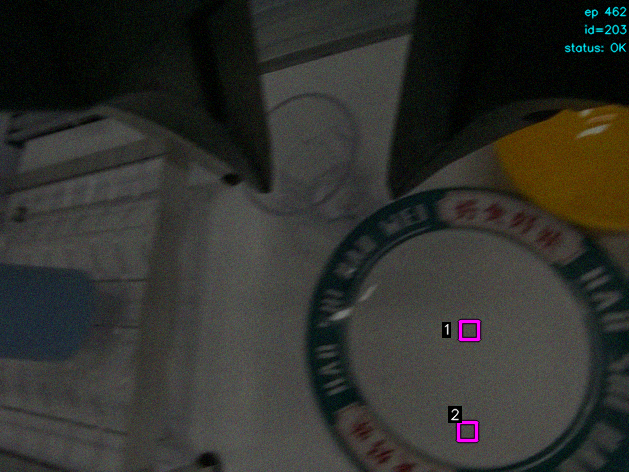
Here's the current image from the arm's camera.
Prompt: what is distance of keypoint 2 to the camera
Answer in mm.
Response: 234 millimeters

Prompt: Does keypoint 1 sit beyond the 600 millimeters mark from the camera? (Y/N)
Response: N

